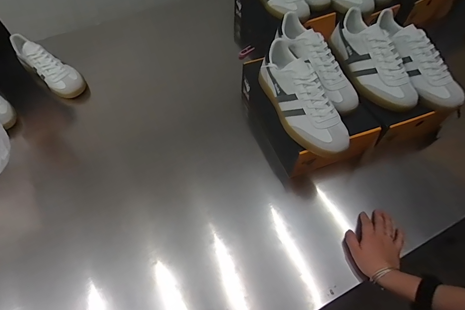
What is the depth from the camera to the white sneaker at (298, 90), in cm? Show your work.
Opposite edges: (273, 40), (337, 153)
Physical size across the line of sight ≈ 27.8 cm
Size in the image = √((337 - 273)² + (153 - 40)²) = 130 px
Focal length ≈ 270 px
Depth = focal length · physical size / size in the image = 270 · 27.8 / 130 = 57.7 cm
